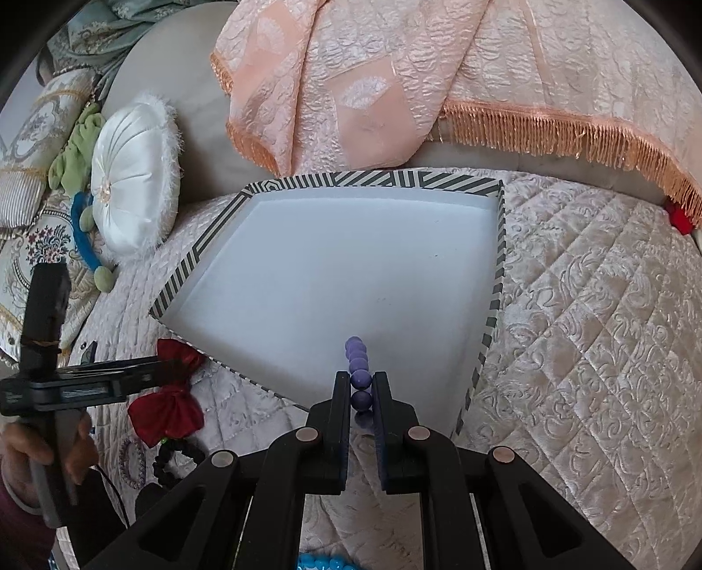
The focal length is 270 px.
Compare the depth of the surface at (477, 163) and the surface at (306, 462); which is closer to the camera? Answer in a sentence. Depth-wise, of the surface at (477, 163) and the surface at (306, 462), the nearer is the surface at (306, 462).
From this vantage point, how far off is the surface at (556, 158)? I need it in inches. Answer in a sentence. The surface at (556, 158) is at a depth of 9.1in.
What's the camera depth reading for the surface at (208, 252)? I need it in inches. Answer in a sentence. Relative to the camera, the surface at (208, 252) sits at a depth of 12.9in.
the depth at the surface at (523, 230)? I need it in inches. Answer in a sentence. The distance between the lens and the surface at (523, 230) is 8.4in.
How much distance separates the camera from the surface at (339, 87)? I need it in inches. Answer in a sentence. From where the picture was taken, the surface at (339, 87) is about 10.8in away.
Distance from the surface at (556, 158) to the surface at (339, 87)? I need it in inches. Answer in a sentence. The surface at (339, 87) and the surface at (556, 158) sit about 10.7in from each other.
